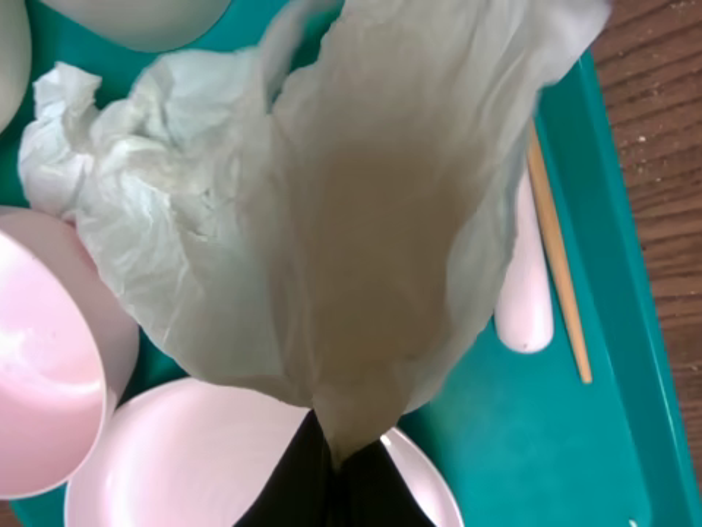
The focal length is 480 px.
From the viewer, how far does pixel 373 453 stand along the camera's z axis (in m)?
0.073

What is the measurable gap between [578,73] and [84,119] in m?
0.184

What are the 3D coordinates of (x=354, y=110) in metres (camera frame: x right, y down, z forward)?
(0.001, -0.052, 0.163)

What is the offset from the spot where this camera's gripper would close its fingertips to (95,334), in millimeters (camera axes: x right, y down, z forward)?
(-83, -10, 63)

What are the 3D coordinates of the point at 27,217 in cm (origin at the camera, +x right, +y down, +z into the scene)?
(-12.1, -1.7, 17.3)

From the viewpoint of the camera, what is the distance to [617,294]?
0.186 meters

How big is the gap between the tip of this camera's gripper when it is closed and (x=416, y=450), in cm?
12.2

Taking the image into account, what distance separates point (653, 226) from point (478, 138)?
86 mm

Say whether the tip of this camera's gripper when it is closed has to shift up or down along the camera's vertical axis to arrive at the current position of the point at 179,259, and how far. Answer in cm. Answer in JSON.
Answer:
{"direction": "up", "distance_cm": 3.5}

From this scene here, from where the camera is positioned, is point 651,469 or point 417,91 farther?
point 651,469

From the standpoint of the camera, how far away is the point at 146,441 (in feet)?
0.710

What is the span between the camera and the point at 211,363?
0.168 meters

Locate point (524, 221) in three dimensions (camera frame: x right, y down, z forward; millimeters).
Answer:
(65, -16, 181)

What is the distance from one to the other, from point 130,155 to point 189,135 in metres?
0.024

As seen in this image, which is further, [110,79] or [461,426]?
[461,426]

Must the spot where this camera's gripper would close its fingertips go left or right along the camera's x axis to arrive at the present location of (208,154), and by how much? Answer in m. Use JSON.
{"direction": "left", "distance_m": 0.050}

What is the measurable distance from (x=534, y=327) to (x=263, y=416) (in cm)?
12.4

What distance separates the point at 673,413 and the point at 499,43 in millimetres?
159

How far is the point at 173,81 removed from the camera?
17.7 centimetres

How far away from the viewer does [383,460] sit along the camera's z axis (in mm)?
71

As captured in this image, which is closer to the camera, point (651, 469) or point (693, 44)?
point (693, 44)

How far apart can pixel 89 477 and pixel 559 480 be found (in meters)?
0.218

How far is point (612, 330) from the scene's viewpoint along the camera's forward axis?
0.195m

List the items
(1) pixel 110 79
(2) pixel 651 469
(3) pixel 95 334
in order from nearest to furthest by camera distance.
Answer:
1. (3) pixel 95 334
2. (1) pixel 110 79
3. (2) pixel 651 469

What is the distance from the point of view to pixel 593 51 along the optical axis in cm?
17.3

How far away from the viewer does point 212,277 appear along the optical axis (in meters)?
0.173

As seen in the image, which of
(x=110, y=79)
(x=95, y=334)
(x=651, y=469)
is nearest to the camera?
(x=95, y=334)
